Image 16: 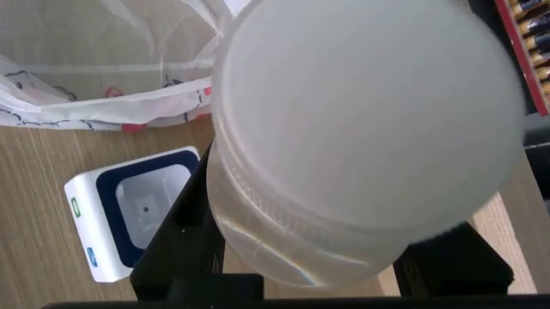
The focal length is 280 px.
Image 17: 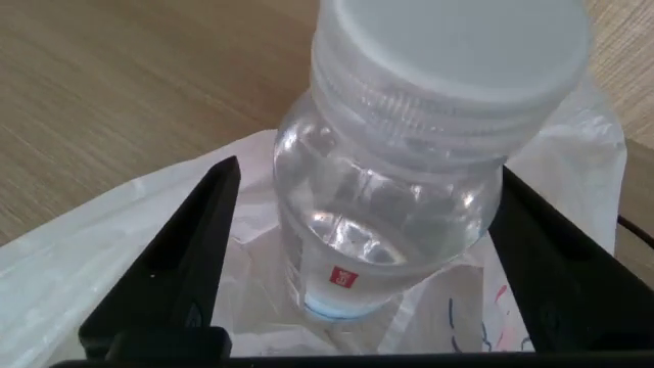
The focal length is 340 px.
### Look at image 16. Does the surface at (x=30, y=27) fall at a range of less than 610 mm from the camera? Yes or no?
yes

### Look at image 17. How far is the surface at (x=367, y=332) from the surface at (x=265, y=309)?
61 mm

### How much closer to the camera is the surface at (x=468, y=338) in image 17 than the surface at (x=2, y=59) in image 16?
48 mm

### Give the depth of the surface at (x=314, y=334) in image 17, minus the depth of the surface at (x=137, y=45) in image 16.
-144 mm

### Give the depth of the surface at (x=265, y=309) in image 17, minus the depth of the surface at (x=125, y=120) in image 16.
-68 mm

